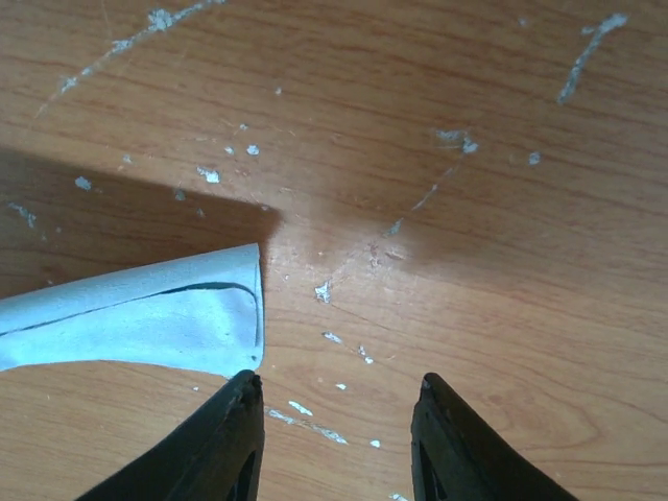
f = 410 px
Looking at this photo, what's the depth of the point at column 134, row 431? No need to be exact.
17 centimeters

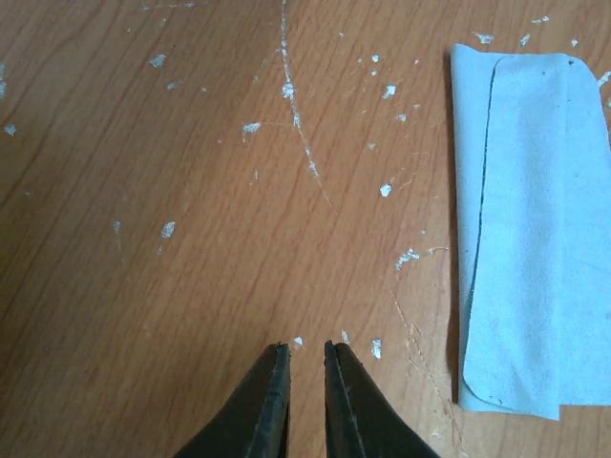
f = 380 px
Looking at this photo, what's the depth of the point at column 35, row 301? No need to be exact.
13 centimeters

